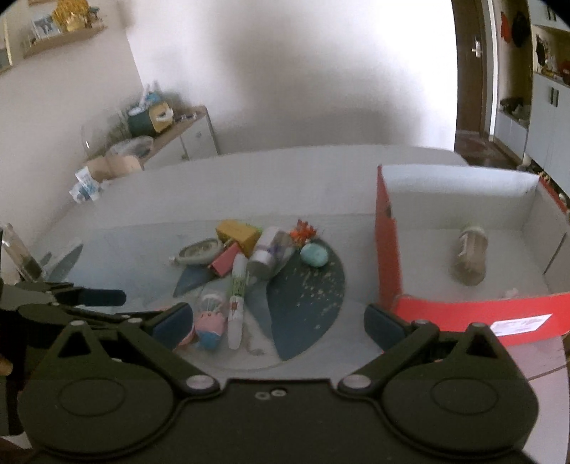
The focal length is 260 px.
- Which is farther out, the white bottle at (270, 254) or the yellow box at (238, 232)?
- The yellow box.
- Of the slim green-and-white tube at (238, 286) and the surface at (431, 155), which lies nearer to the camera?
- The slim green-and-white tube at (238, 286).
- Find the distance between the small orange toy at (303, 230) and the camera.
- 0.365 meters.
